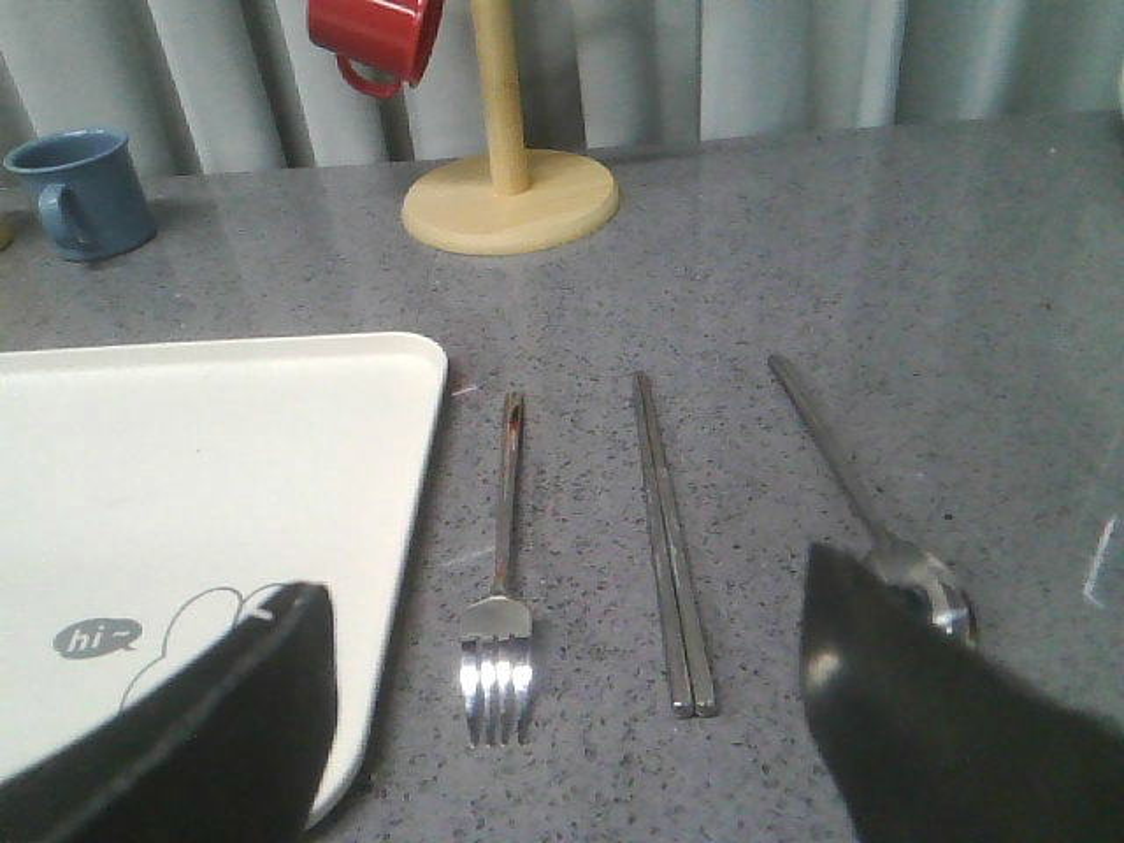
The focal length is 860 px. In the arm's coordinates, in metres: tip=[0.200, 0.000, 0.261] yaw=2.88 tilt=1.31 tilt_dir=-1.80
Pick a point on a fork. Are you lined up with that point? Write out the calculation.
Fork: pixel (497, 622)
Spot straight below the gripper: below the image
Gap right in the image: about -0.042 m
Gap up in the image: about 0.122 m
Image right, in the arm's axes = (cos(yaw), sin(yaw)) = (cos(2.88), sin(2.88)) = (-0.966, 0.259)
Image up, in the arm's axes = (-sin(yaw), cos(yaw)) = (-0.259, -0.966)
Move = gap right * image right + gap up * image up = -0.042 * (-0.966, 0.259) + 0.122 * (-0.259, -0.966) = (0.009, -0.129) m
Target = tip + move = (0.200, 0.000) + (0.009, -0.129) = (0.209, -0.129) m
Distance to move = sqrt(0.009^2 + (-0.129)^2) = 0.129 m
Lined up (within 0.02 m)? 0.129 >= 0.02, so no
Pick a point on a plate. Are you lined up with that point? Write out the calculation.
Plate: pixel (185, 478)
Spot straight below the gripper: below the image
Gap right in the image: about -0.188 m
Gap up in the image: about 0.218 m
Image right, in the arm's axes = (cos(yaw), sin(yaw)) = (cos(2.88), sin(2.88)) = (-0.966, 0.259)
Image up, in the arm's axes = (-sin(yaw), cos(yaw)) = (-0.259, -0.966)
Move = gap right * image right + gap up * image up = -0.188 * (-0.966, 0.259) + 0.218 * (-0.259, -0.966) = (0.125, -0.259) m
Target = tip + move = (0.200, 0.000) + (0.125, -0.259) = (0.325, -0.259) m
Distance to move = sqrt(0.125^2 + (-0.259)^2) = 0.288 m
Lined up (within 0.02 m)? 0.288 >= 0.02, so no
